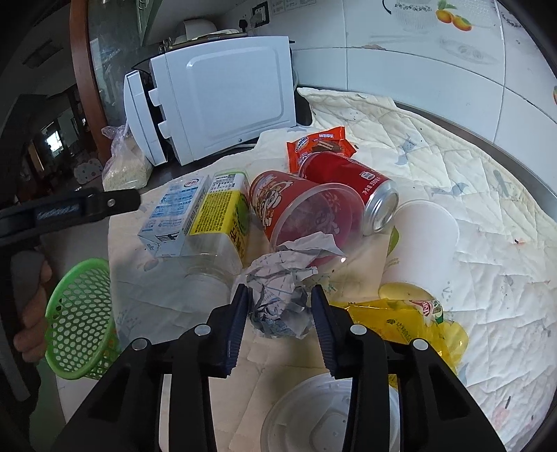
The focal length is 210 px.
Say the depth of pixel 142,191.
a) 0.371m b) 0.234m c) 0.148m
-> a)
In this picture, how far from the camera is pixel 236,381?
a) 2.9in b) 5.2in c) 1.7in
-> b)
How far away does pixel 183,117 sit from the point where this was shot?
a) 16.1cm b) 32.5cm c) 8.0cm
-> b)
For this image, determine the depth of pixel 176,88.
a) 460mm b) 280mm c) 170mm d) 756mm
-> b)
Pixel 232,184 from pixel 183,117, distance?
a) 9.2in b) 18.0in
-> a)
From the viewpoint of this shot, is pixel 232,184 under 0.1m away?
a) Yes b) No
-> b)
